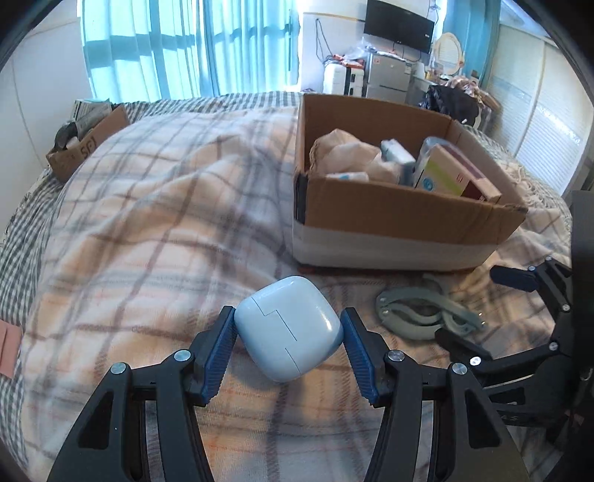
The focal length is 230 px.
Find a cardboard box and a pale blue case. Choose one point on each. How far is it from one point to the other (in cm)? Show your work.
Cardboard box: pixel (401, 219), depth ≈ 13.9 cm
Pale blue case: pixel (289, 328), depth ≈ 10.0 cm
Gap in the image plane ≈ 9.5 cm
Depth gap = 13.9 - 10.0 = 3.9 cm
Total distance = √(gap in the image plane² + depth gap²) = √(9.5² + 3.9²) = 10.3 cm
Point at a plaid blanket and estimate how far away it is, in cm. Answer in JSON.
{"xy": [149, 237], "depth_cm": 16.7}
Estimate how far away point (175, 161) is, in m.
0.259
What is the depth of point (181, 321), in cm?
11.8
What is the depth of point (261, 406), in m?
0.103
